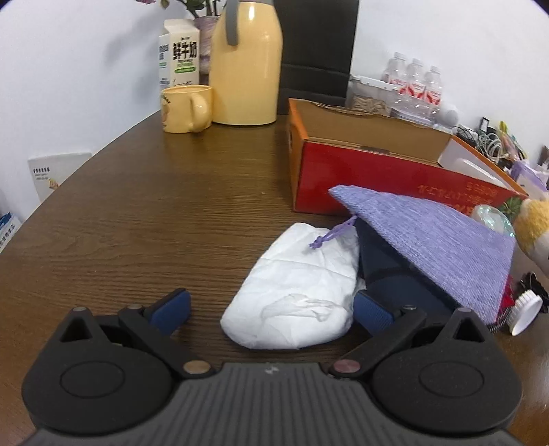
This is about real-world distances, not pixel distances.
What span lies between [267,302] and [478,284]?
134mm

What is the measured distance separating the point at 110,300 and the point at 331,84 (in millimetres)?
598

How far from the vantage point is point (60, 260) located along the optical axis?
166mm

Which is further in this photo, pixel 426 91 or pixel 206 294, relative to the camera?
pixel 426 91

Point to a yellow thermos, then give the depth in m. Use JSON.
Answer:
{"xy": [245, 65], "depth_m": 0.385}

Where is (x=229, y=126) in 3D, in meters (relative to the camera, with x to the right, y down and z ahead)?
(-0.082, -0.192, 0.448)

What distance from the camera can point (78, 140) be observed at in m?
0.69

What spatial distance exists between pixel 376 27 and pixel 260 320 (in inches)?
30.12

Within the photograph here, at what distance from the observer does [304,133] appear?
0.21 metres

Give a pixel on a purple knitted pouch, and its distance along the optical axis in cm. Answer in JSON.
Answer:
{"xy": [436, 240], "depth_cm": 14.7}

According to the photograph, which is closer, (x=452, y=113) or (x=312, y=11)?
(x=312, y=11)

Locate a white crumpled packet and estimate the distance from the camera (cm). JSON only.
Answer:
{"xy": [295, 291], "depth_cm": 15.5}

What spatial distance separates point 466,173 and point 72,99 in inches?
42.41

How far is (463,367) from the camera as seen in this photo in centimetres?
4.7

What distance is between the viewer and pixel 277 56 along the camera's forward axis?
40.8 cm

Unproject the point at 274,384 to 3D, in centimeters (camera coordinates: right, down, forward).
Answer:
(0.0, 3.7, 5.3)

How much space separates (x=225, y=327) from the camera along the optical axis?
138 millimetres

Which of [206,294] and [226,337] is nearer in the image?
[226,337]

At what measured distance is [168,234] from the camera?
207 millimetres

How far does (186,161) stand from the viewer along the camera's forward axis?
0.32m

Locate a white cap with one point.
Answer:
(525, 313)
